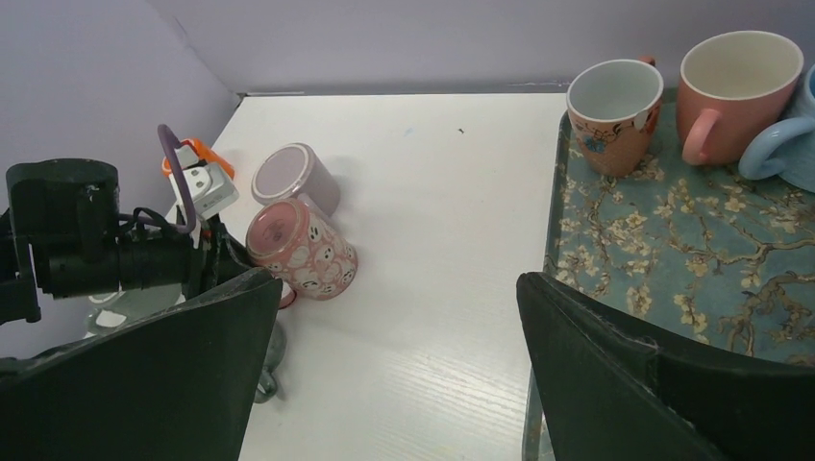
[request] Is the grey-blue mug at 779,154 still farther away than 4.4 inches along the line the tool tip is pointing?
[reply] yes
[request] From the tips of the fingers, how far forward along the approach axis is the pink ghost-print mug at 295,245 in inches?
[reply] 7.5
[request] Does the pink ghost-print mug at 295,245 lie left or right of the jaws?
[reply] left
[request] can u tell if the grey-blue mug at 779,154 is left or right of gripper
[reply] right
